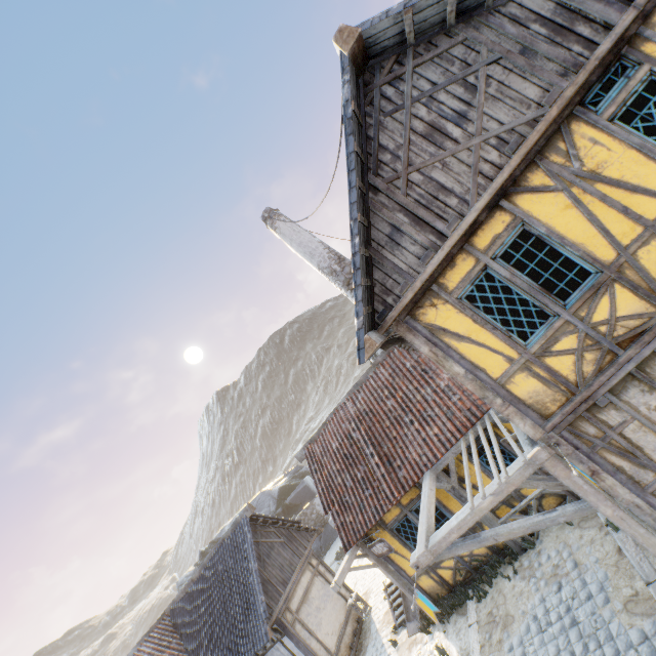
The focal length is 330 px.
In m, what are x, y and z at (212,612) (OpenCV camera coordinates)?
(-4.39, 10.82, 12.48)

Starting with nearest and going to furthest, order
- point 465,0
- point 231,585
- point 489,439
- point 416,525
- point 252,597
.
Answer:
point 465,0 < point 489,439 < point 416,525 < point 252,597 < point 231,585

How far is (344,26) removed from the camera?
4.52m

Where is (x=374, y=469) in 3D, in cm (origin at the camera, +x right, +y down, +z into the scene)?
(138, 421, 973)

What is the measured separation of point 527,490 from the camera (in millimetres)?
8219

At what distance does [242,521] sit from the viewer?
12.7 metres

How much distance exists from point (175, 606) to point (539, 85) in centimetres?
2089

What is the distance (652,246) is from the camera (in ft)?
14.6

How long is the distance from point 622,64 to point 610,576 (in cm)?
832

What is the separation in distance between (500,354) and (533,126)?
3271 mm

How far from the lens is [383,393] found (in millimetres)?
10625

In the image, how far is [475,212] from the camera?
484cm

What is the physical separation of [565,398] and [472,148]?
4014 mm

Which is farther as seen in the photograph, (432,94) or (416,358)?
(416,358)

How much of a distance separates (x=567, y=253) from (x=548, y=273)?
35cm

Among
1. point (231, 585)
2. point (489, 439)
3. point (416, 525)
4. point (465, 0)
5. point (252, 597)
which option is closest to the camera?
point (465, 0)

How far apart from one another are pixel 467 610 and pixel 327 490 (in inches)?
186

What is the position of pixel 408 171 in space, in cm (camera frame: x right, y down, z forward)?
(125, -243, 509)

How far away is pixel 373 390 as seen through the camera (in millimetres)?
10922

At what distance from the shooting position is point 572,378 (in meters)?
4.96

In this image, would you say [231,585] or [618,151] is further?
[231,585]

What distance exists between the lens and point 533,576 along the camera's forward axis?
7.41m

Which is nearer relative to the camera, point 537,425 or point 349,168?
point 349,168
